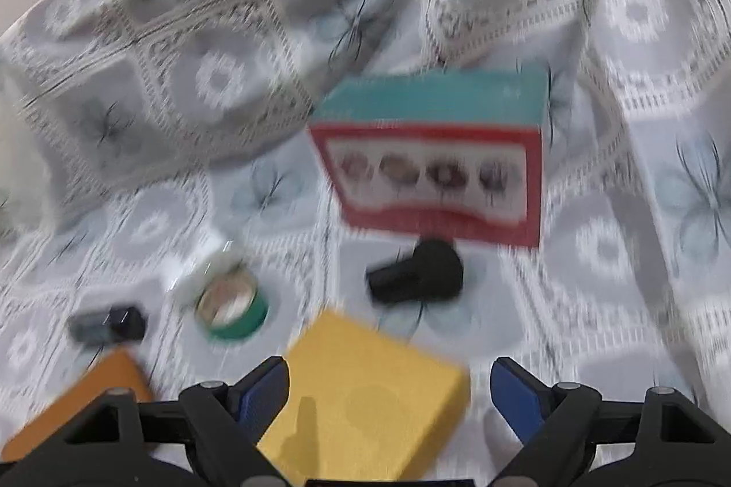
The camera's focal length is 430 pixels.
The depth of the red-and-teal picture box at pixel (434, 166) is 24.0 centimeters.
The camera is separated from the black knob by 24.3 centimeters.
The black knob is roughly 3.2 centimeters across.
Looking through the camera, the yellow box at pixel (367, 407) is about 17.8 centimeters away.
